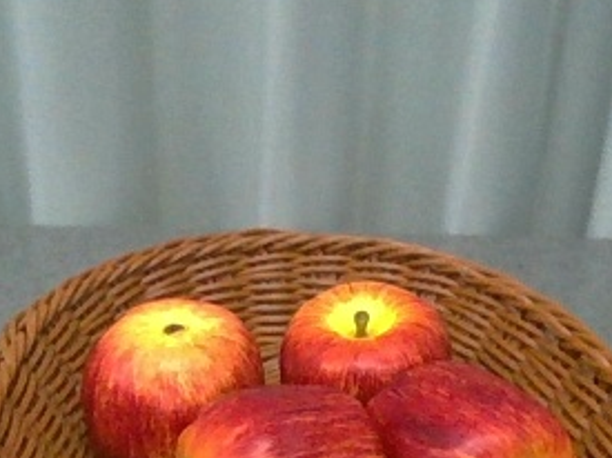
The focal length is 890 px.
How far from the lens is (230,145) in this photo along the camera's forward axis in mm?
647

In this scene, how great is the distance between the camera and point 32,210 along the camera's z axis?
0.643 metres

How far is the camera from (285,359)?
34.0cm

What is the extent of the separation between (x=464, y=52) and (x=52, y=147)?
11.32 inches

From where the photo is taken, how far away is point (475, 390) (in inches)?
11.36

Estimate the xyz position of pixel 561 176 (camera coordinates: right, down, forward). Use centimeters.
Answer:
(18.8, -3.7, 67.4)

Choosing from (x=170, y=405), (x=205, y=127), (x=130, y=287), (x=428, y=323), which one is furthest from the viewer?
(x=205, y=127)

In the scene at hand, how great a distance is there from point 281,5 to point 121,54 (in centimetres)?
11.7

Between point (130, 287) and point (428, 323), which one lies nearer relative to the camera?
point (428, 323)

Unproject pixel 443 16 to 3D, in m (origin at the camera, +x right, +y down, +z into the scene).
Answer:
(0.091, -0.139, 0.624)

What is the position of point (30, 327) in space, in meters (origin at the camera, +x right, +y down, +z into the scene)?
(-0.108, 0.039, 0.342)

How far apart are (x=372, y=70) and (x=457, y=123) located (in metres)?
0.070

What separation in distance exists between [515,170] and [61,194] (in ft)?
1.070

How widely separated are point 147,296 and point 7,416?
0.117 metres

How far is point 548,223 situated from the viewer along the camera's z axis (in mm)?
686

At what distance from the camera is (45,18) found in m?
0.594

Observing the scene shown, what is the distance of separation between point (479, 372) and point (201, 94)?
394 millimetres

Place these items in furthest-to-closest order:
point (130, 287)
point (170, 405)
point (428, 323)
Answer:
point (130, 287), point (428, 323), point (170, 405)

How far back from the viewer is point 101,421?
31.4cm

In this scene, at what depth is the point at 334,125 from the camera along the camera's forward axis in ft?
2.132

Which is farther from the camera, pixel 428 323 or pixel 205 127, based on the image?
pixel 205 127

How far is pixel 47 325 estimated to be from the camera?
0.354 metres
